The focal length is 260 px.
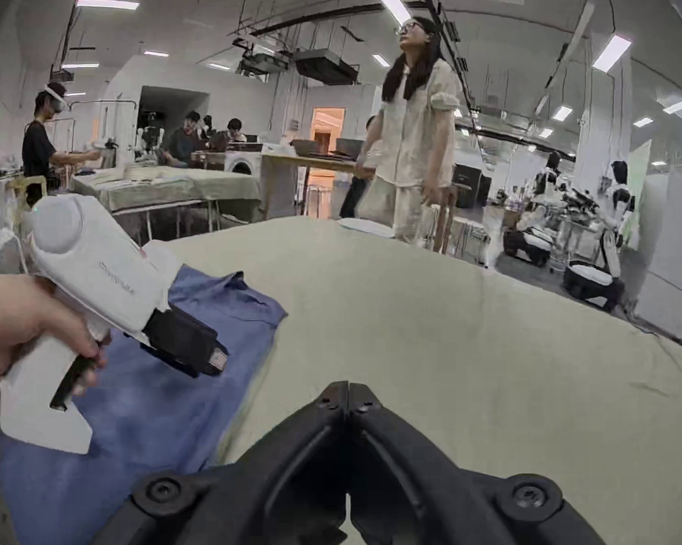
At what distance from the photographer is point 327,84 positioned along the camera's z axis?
6.192m

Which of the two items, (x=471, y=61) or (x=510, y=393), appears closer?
(x=510, y=393)

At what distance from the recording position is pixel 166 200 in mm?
1266

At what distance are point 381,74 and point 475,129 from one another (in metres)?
3.168

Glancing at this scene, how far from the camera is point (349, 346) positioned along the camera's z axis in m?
0.385

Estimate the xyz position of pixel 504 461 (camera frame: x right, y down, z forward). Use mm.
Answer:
(180, 215, 207)

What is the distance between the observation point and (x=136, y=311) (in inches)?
7.28

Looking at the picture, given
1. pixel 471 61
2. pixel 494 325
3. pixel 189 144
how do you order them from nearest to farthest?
pixel 494 325 → pixel 189 144 → pixel 471 61

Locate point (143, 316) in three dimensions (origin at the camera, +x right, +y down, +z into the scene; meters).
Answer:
(-0.175, 0.039, 0.190)

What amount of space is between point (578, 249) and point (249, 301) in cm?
392.5

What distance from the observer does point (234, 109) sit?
5776mm

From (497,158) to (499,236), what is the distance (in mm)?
3964

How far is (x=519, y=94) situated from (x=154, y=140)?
9162 millimetres

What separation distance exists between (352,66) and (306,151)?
19.254ft

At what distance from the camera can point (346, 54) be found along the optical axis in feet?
18.644

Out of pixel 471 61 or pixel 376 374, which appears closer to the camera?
pixel 376 374

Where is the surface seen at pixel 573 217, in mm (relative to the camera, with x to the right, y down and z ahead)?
(2993, -708, 2475)

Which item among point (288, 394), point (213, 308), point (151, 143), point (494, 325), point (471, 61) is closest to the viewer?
point (288, 394)

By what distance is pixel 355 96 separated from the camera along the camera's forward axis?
5.985 m

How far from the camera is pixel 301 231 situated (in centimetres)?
92.3

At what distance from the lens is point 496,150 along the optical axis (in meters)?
6.207

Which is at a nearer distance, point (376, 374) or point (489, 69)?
point (376, 374)

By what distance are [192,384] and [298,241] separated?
2.000 ft
